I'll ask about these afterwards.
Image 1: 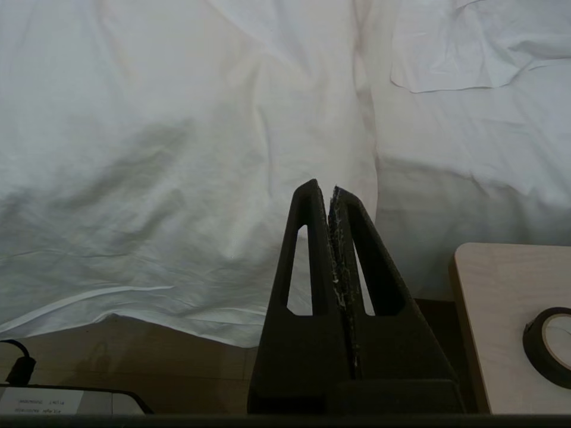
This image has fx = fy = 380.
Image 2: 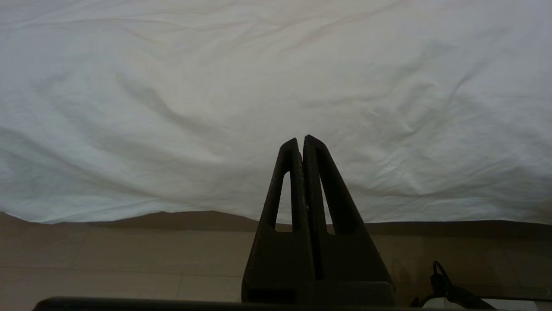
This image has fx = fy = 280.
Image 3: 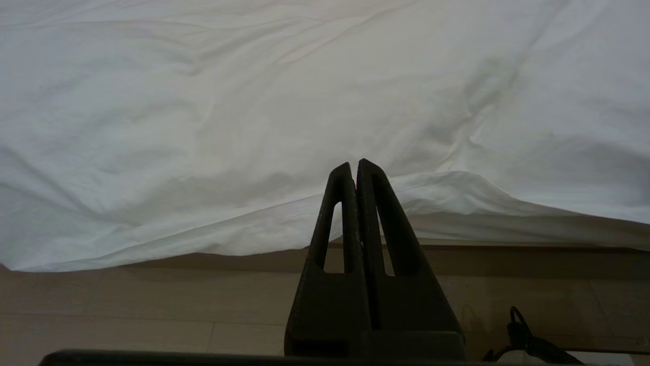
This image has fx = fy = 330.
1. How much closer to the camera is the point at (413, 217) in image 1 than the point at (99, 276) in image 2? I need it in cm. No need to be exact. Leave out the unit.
38
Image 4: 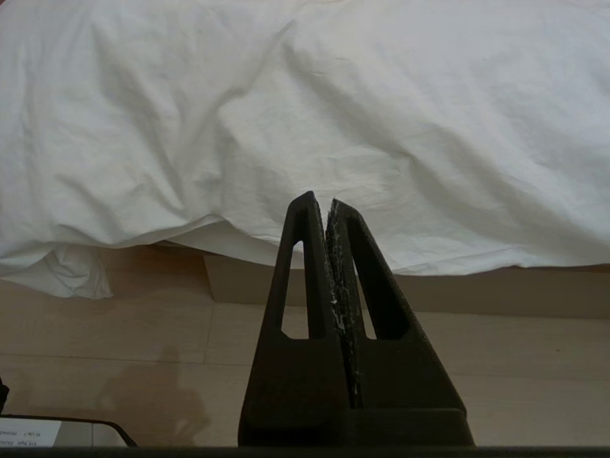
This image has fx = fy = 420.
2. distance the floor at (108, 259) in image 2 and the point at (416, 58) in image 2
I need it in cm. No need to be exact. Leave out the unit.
88
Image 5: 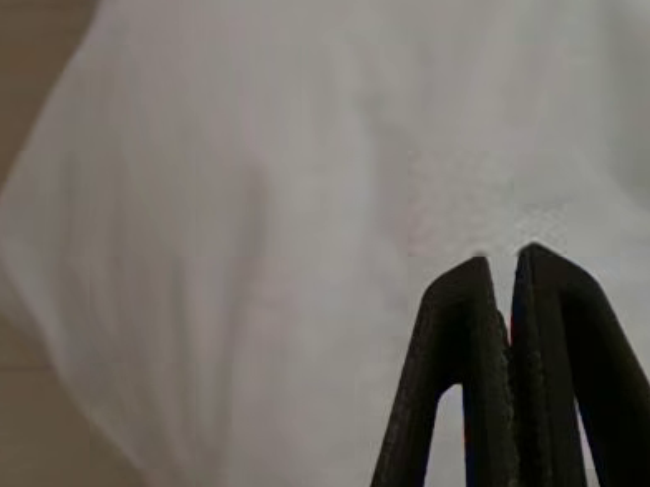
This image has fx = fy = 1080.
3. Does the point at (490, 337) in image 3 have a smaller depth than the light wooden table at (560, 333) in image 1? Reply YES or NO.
NO.
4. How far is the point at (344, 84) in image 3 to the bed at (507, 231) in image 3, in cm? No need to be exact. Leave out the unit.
24
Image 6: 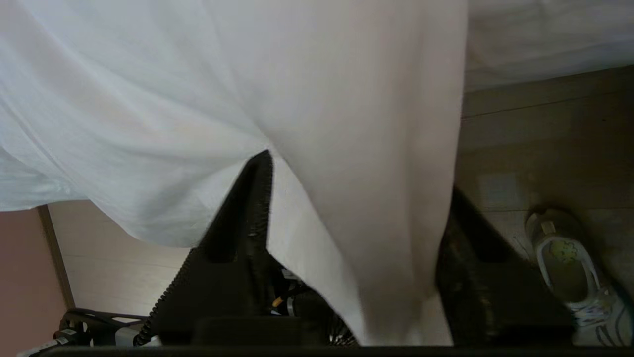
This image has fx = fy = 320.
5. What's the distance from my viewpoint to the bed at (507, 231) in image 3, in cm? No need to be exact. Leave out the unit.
37
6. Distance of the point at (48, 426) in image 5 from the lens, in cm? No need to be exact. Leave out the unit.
96
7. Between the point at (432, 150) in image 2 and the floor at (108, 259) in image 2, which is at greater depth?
floor at (108, 259) in image 2
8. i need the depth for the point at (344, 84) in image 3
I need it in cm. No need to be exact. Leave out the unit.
32
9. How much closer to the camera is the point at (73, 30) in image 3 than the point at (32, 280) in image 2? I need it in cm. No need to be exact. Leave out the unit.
38
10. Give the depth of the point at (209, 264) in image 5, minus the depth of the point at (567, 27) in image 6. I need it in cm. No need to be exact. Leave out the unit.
24
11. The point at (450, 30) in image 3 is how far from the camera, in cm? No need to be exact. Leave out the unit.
32
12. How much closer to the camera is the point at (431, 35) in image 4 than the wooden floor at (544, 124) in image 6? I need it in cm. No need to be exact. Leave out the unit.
27
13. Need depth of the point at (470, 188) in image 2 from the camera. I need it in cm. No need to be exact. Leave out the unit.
36
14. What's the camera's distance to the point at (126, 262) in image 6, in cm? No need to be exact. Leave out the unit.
138
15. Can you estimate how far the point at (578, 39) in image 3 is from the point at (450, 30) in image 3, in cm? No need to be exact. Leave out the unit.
12
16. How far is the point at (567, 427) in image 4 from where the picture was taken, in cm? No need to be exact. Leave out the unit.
73
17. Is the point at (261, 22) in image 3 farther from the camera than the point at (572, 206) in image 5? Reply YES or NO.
YES.
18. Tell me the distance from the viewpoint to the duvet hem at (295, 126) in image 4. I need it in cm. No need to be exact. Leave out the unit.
38
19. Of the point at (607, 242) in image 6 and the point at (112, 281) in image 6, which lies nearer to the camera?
point at (607, 242) in image 6
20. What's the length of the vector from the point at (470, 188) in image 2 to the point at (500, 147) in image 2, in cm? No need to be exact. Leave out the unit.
6
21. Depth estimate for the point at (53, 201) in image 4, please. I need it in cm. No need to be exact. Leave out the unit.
39
